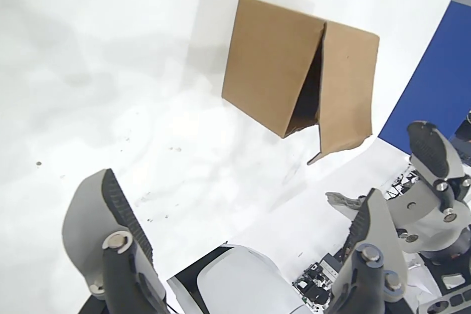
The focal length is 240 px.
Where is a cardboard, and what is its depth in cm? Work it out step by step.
Position in the image: (295, 70)
Edge pixels: (285, 136), (319, 18)
Size in pixels = sqrt((319 - 285)^2 + (136 - 18)^2) = 123 px
Actual size ≈ 8.1 cm
Distance = focal length * actual size / size in pixels = 240 * 8.1 / 123 = 15.8 cm
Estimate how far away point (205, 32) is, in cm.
17.6
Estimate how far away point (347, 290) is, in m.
0.073
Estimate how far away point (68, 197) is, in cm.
18.3
